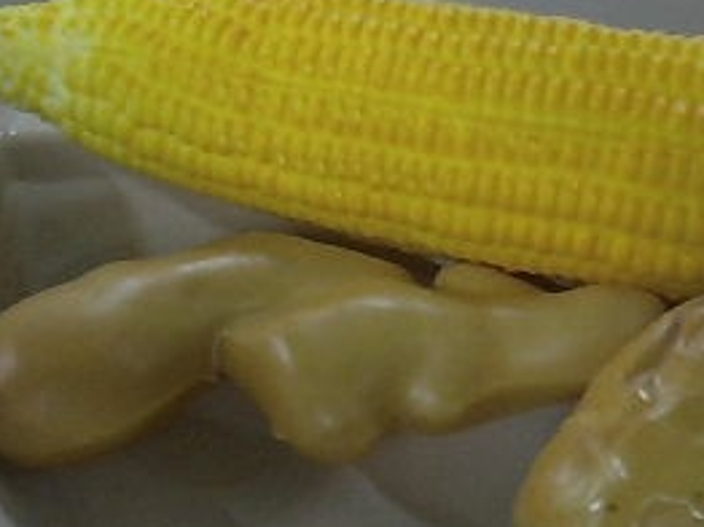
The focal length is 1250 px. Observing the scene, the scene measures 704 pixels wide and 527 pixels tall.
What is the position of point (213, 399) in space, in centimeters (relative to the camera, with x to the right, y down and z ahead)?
(-2.5, 2.5, 23.1)

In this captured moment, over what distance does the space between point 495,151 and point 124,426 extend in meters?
0.081

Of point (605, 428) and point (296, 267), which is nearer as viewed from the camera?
point (605, 428)

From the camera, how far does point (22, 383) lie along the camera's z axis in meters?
0.211

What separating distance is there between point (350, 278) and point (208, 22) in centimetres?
5.5

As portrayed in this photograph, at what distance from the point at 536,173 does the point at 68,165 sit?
0.094m

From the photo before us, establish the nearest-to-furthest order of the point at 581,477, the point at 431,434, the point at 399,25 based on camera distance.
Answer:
the point at 581,477, the point at 431,434, the point at 399,25

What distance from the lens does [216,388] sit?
0.230 m

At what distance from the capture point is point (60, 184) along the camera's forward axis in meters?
0.255

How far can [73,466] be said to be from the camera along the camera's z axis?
22.3 centimetres

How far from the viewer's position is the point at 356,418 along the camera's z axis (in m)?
0.211

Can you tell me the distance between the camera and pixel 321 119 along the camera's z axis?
0.231 meters

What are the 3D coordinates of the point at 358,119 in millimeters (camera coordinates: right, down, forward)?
(1, -26, 230)

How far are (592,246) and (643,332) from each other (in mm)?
18

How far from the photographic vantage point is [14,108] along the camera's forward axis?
25.4cm

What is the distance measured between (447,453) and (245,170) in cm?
6.4

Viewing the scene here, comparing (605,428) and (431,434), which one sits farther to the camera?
(431,434)

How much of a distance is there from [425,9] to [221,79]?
40 mm

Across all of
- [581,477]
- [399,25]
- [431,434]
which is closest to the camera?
[581,477]

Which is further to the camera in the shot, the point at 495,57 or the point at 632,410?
the point at 495,57

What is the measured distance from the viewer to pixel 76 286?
22.1cm

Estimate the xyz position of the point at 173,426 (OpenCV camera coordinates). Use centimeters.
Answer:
(-3.3, 3.0, 23.0)

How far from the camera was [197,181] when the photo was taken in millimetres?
239
